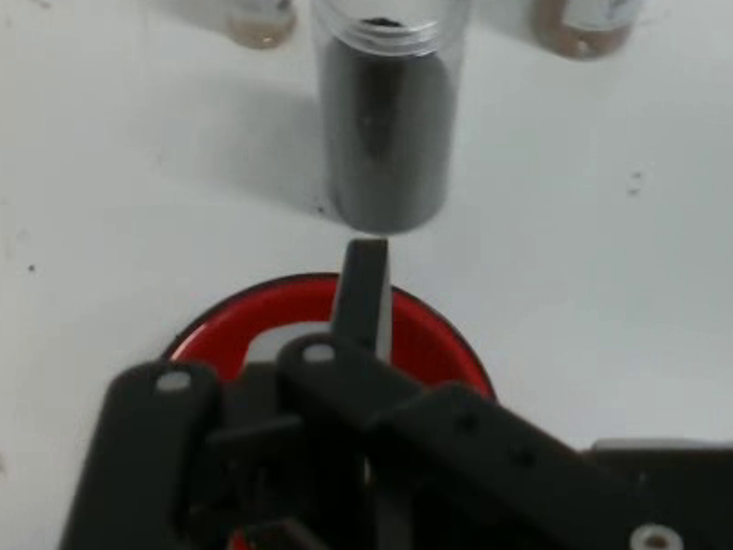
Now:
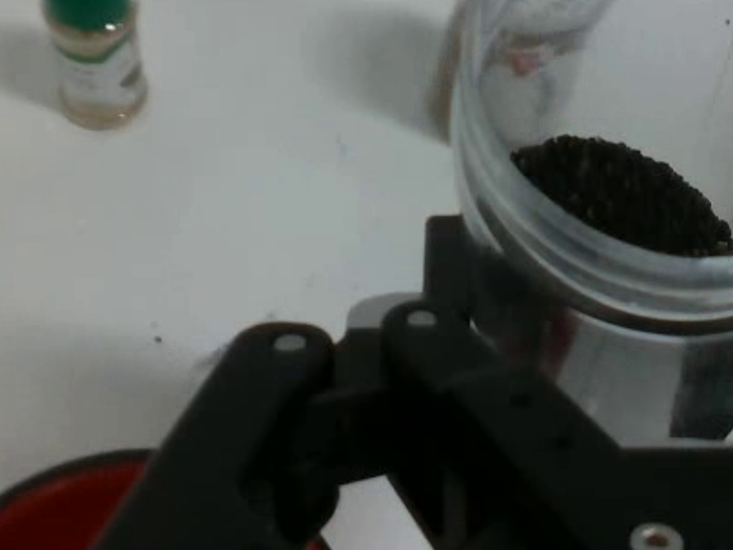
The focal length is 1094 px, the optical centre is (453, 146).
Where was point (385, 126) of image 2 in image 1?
[490, 36]
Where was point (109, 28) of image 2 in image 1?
out of view
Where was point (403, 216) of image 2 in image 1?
[510, 108]
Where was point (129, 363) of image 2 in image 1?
[296, 227]
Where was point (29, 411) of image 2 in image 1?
[221, 263]
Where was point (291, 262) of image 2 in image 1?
hidden
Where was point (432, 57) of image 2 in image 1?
out of view
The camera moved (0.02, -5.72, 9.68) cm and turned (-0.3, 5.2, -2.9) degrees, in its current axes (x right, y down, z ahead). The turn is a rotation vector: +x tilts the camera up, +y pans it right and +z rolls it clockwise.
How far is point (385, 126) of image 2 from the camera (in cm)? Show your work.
Match in image 1: (490, 36)
Lens distortion: small
Corrected for the turn = (490, 36) rotated by (0.3, -5.2, 2.9) degrees = (396, 30)
Shift in y = 30 − 126 = -96 px
Pixels from centre = 30 − 146 = -116 px
Depth = (focal length × move down − pixels from centre × move ahead) / shift = (1094 × (-5.72) − (-116) × 9.68) / (-96) = (-6257.68 − (-1122.88)) / (-96) = -5134.8 / (-96) = 53.5 cm
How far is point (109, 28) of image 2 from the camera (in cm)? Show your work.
Match in image 1: out of view, so can't triangulate
Estimated depth ≈ 44.6 cm
